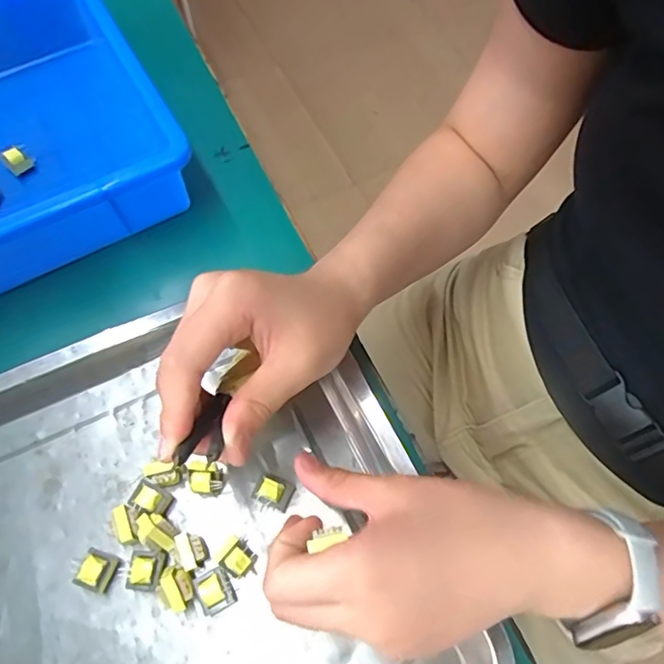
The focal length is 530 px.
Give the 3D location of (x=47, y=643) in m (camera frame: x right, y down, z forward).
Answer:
(-0.150, 0.163, 0.271)

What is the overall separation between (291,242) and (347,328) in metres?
0.16

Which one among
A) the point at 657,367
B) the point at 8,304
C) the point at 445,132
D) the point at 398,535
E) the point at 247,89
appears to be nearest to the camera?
the point at 398,535

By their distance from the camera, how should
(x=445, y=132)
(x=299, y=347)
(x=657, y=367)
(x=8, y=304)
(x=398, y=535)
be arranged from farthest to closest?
(x=445, y=132)
(x=8, y=304)
(x=657, y=367)
(x=299, y=347)
(x=398, y=535)

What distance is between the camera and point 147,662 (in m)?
0.27

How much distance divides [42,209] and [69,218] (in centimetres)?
1.6

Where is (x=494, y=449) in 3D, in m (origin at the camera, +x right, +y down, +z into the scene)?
(0.131, 0.095, 0.425)

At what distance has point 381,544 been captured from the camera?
0.742 feet

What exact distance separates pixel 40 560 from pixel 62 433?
0.07 meters

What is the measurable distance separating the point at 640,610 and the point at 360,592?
0.407 ft

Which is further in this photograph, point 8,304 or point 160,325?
point 8,304

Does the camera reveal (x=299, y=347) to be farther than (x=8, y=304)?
No

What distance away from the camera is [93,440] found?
1.051ft

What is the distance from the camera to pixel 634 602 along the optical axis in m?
0.23

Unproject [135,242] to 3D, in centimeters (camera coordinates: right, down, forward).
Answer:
(-14.4, -6.5, 38.7)

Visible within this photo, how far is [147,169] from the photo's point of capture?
13.16 inches

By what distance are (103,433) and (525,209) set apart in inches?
16.19

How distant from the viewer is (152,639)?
274mm

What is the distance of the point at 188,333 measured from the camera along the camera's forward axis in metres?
0.23

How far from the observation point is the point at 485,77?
356 mm

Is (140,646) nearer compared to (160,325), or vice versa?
(140,646)

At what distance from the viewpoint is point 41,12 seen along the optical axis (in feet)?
1.45

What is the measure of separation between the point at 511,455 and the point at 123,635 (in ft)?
0.97
